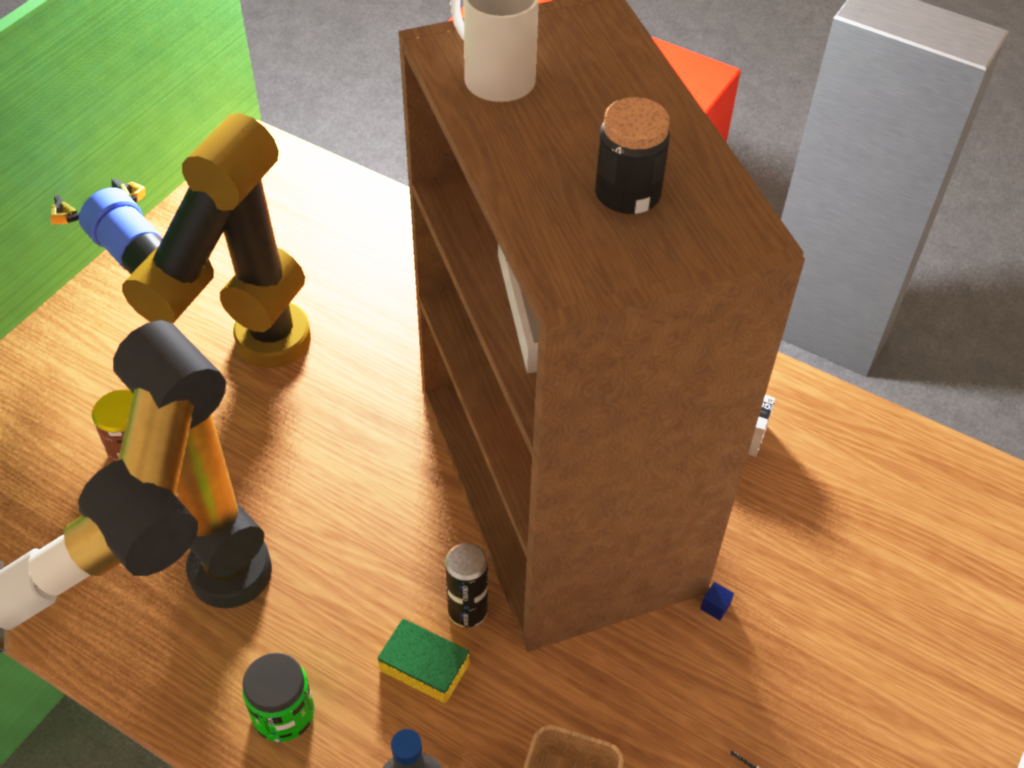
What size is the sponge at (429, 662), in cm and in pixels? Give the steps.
True size ≈ 10.5 cm
Opposite edges: (387, 642), (460, 678)
Apparent size = √((460 − 387)² + (678 − 642)²) = 81 px
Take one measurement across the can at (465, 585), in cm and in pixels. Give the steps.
True size ≈ 5.1 cm
Opposite edges: (446, 585), (487, 585)
Apparent size = 487 − 446 = 41 px
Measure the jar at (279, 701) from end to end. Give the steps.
True size ≈ 11.2 cm
Opposite edges: (264, 655), (292, 738)
Apparent size = √((292 − 264)² + (738 − 655)²) = 88 px
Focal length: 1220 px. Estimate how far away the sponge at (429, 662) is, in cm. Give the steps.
Depth = focal length × true size ÷ apparent size = 1220 × 10.5 ÷ 81 = 158.1 cm
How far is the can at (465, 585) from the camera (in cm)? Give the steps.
Depth = focal length × true size ÷ apparent size = 1220 × 5.1 ÷ 41 = 151.8 cm
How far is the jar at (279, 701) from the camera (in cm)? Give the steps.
Depth = focal length × true size ÷ apparent size = 1220 × 11.2 ÷ 88 = 155.3 cm
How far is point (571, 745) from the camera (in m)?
1.458
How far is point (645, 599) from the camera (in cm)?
158.8
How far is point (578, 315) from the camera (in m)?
1.090
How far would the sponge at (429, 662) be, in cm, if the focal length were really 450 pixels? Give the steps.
Depth = focal length × true size ÷ apparent size = 450 × 10.5 ÷ 81 = 58.3 cm
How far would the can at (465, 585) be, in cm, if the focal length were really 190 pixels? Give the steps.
Depth = focal length × true size ÷ apparent size = 190 × 5.1 ÷ 41 = 23.6 cm
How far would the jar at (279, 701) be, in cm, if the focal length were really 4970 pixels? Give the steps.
Depth = focal length × true size ÷ apparent size = 4970 × 11.2 ÷ 88 = 632.5 cm
